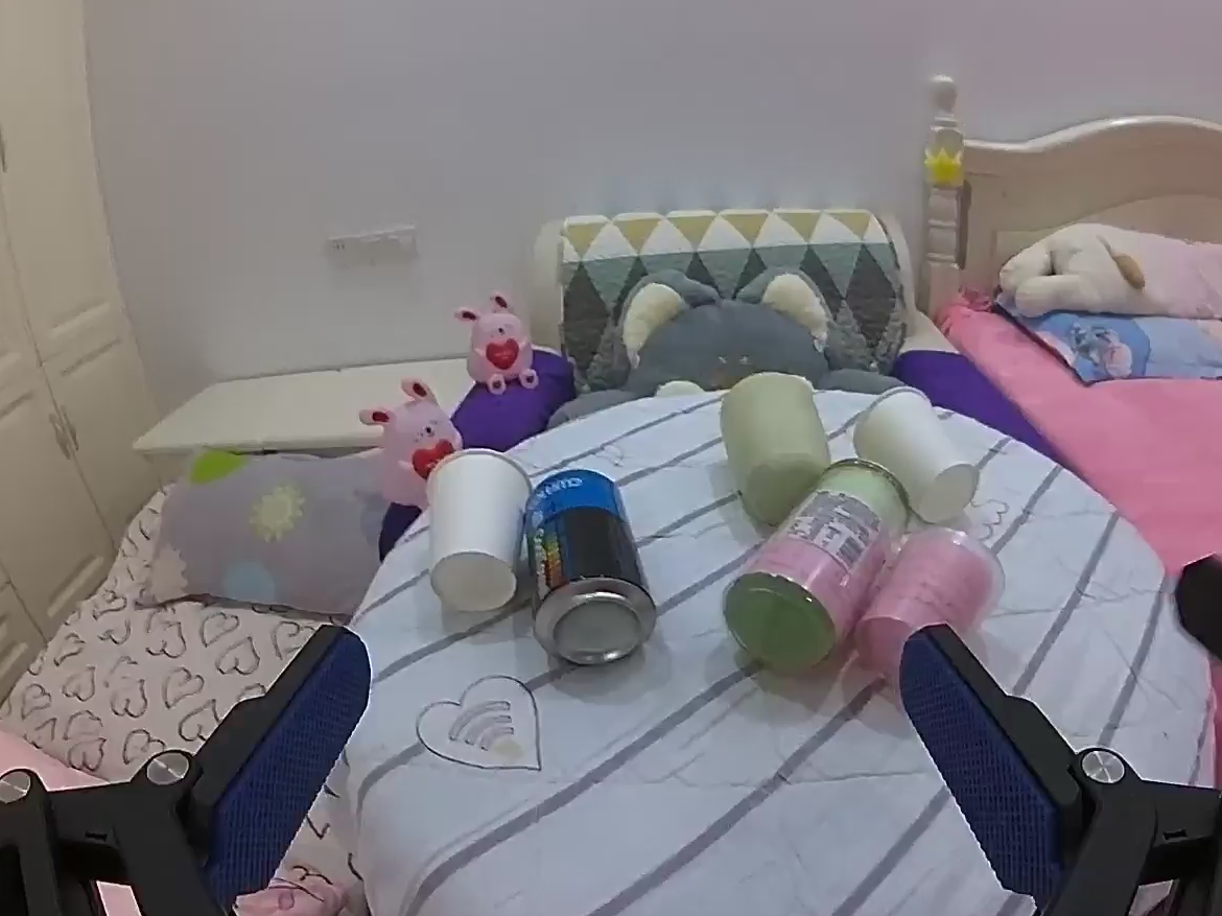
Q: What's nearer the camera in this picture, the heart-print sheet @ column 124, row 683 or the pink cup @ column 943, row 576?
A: the pink cup
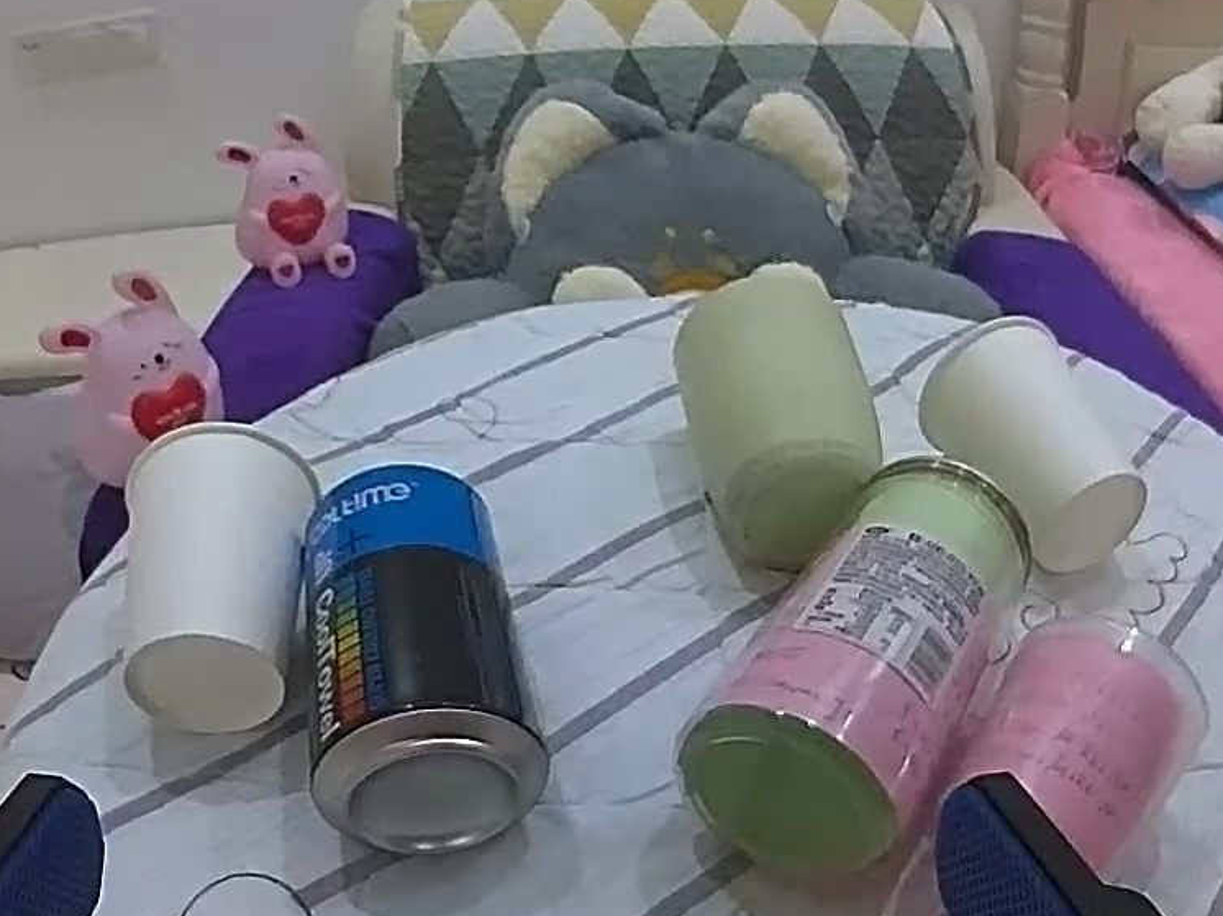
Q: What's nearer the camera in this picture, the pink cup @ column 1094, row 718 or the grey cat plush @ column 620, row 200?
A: the pink cup
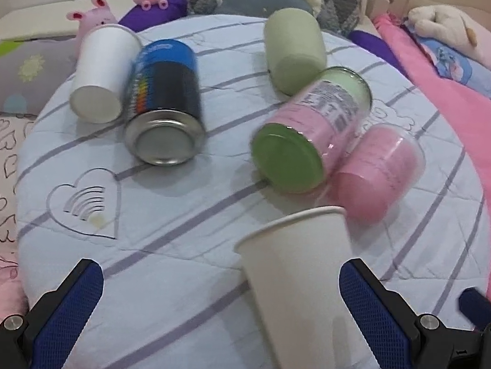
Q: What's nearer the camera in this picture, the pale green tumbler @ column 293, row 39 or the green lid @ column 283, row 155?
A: the green lid
